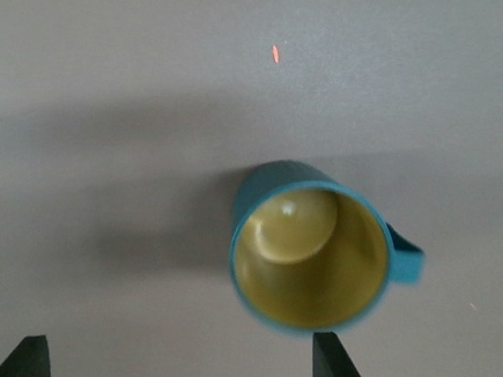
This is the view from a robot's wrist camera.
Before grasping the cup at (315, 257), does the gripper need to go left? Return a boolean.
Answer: false
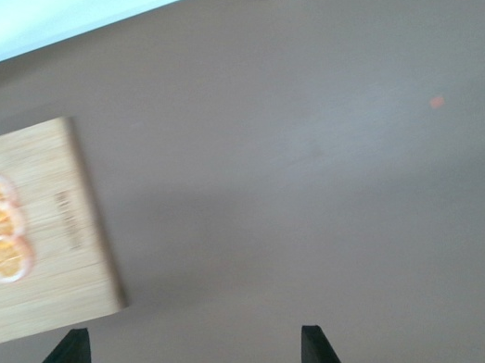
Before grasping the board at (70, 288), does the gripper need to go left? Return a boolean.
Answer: true
